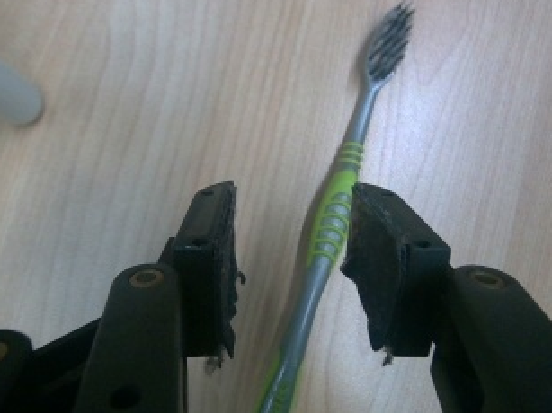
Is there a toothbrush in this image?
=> yes
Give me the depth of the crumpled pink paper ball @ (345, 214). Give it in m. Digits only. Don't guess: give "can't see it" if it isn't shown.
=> can't see it
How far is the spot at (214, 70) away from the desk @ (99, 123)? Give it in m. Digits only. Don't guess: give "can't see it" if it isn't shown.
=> 0.050
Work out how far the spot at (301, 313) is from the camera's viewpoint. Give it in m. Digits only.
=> 0.141
